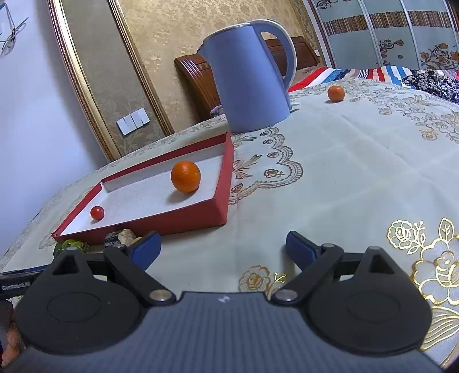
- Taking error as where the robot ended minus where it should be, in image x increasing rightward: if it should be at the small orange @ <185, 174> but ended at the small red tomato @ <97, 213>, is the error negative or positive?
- Negative.
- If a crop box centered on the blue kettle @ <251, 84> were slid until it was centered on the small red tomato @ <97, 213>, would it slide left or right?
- Left.
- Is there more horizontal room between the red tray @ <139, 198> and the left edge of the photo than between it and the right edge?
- No.
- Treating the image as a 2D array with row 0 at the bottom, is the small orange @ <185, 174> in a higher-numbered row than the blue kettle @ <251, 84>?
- No.
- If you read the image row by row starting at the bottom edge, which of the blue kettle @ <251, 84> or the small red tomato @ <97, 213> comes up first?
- The small red tomato.
